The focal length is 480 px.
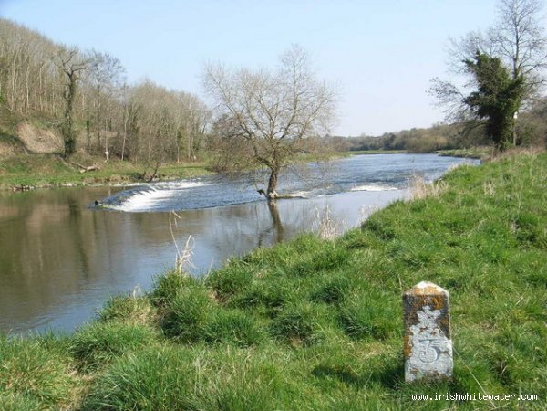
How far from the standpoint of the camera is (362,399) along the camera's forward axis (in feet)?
10.6

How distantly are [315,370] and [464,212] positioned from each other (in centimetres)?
588

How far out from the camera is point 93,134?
58938mm

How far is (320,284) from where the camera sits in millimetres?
5957

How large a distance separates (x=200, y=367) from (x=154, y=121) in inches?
2529

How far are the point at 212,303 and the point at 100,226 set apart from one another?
554 inches

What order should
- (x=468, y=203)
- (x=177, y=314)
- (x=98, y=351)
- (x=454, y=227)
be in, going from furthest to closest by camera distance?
(x=468, y=203) → (x=454, y=227) → (x=177, y=314) → (x=98, y=351)

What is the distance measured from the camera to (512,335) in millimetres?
4262

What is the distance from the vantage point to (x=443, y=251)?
6895 mm

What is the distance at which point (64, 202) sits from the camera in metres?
27.2

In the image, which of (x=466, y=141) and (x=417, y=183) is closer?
(x=417, y=183)

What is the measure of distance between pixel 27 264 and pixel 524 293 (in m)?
11.5

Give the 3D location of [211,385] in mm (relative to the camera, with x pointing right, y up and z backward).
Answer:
(-416, -1216, -3229)

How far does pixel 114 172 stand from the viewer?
46562 mm

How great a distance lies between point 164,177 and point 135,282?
3525 cm

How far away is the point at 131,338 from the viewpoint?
488cm

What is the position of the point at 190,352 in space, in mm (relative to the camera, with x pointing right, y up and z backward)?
(-694, -1218, -3977)

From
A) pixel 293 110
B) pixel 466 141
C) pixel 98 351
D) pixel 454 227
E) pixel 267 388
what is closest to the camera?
pixel 267 388

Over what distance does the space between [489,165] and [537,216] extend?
1048cm

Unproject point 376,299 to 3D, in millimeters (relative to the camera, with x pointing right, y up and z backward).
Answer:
(1159, -1056, -5402)

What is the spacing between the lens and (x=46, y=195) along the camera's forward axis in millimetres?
30844

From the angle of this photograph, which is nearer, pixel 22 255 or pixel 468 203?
pixel 468 203

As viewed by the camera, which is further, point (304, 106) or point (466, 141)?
point (466, 141)
